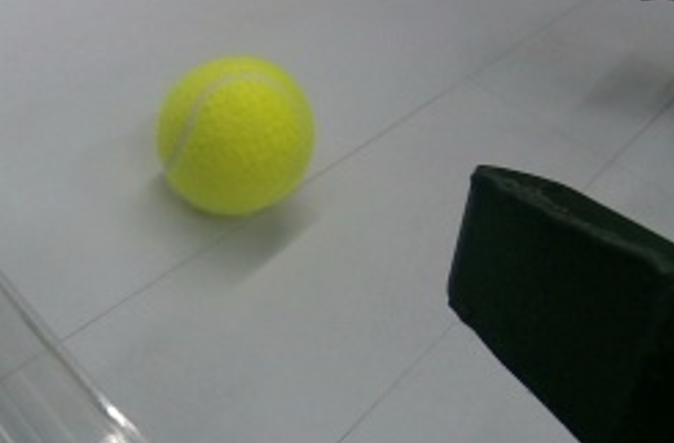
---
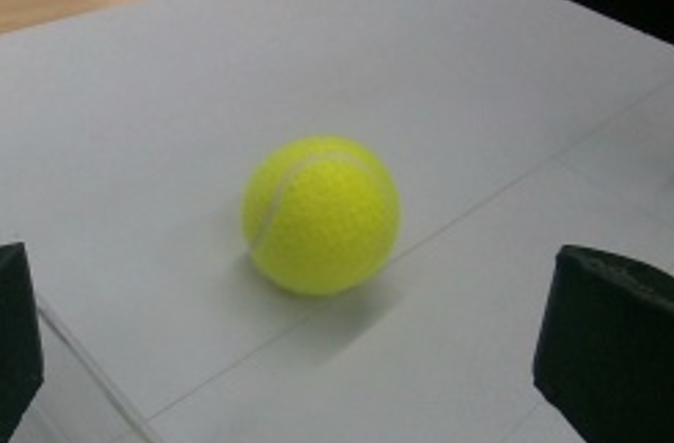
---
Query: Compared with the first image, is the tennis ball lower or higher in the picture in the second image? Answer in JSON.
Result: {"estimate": "lower"}
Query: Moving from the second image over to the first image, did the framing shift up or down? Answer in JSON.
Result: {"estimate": "down"}
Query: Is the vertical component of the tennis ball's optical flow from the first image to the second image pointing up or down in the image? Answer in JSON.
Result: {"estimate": "down"}
